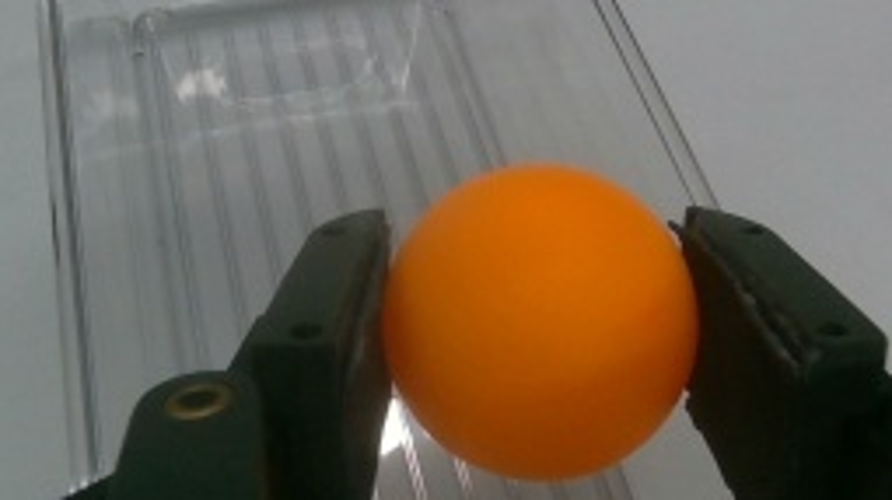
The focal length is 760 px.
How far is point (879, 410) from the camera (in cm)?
6.9
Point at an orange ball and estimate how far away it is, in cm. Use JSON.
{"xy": [540, 309], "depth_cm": 8.0}
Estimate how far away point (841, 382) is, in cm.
6.9
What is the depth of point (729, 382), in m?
0.08
